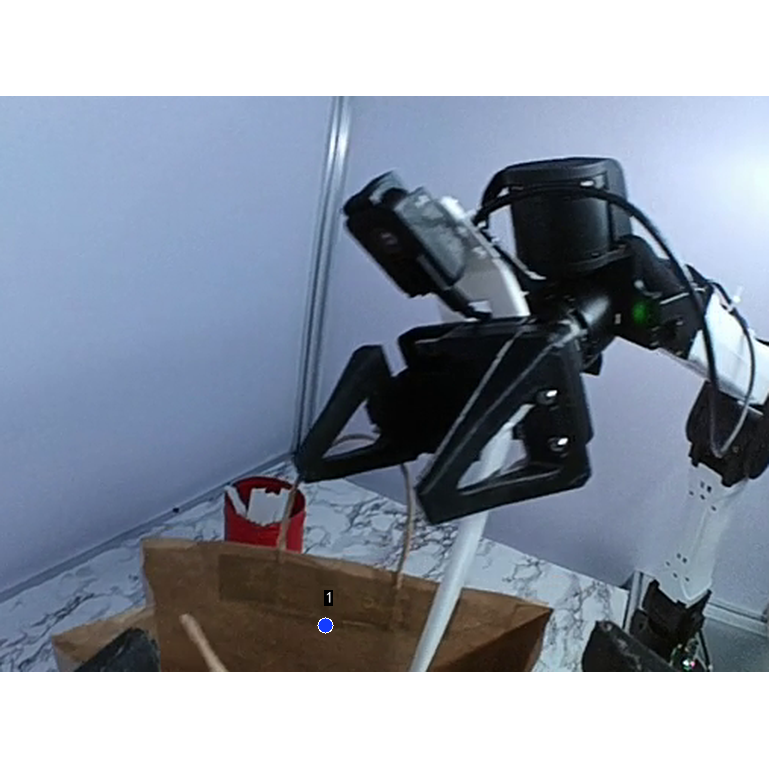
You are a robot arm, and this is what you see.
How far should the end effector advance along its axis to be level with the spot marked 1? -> 0.159 meters.
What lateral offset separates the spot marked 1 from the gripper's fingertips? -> Left 0.027 meters.
